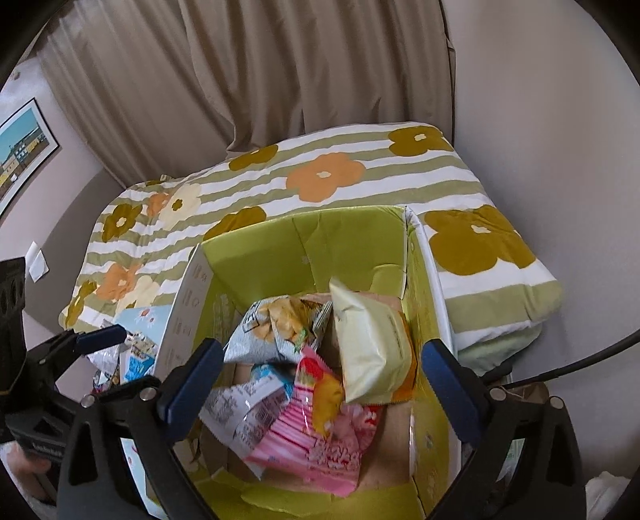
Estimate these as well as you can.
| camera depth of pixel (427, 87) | 82.8cm. |
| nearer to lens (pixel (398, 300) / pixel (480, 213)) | Pixel (398, 300). |
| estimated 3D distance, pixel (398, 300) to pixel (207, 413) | 24.5cm. |
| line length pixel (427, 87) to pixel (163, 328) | 134.1cm. |
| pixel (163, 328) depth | 38.6cm. |
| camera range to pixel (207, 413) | 18.8cm. |
